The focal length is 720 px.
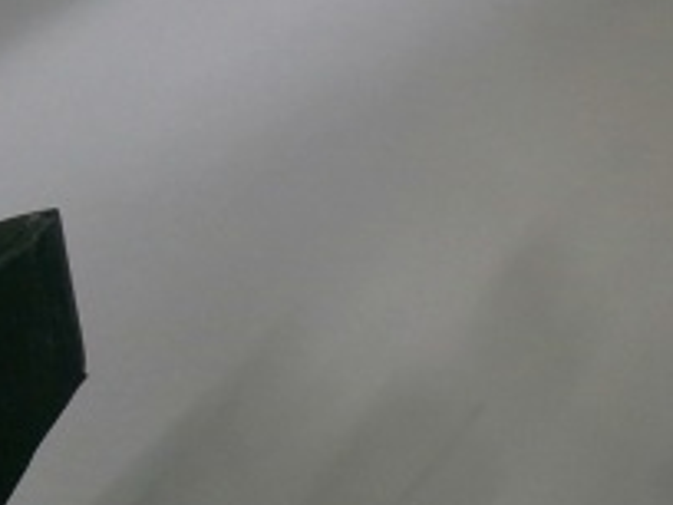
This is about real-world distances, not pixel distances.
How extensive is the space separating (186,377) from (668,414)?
0.293 feet

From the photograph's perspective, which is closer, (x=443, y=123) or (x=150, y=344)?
(x=150, y=344)

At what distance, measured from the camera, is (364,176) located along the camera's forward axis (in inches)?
6.20

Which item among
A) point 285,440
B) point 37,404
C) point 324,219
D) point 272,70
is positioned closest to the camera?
point 37,404

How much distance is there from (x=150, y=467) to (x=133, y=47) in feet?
0.338

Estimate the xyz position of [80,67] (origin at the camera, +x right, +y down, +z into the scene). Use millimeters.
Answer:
(-61, -44, 172)

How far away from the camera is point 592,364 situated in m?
0.136

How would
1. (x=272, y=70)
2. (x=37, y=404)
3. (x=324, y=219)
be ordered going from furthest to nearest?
1. (x=272, y=70)
2. (x=324, y=219)
3. (x=37, y=404)

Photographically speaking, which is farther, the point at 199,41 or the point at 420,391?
the point at 199,41

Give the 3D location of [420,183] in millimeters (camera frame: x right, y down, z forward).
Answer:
(18, -15, 157)

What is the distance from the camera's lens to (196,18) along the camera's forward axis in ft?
0.597

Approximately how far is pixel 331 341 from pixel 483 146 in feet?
0.195

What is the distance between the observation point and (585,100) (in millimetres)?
171

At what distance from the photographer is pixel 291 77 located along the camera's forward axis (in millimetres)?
172

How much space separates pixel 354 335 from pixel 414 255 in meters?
0.022

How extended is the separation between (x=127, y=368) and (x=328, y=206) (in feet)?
0.172

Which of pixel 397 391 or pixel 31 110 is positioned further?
pixel 31 110

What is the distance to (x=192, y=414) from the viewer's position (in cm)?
12.9

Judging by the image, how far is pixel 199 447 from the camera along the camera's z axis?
0.412ft

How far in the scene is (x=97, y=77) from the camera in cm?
17.1

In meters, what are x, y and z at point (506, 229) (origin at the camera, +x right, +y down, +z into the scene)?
(0.036, -0.005, 0.151)

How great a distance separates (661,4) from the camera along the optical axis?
7.49 inches

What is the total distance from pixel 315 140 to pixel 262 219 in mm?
24
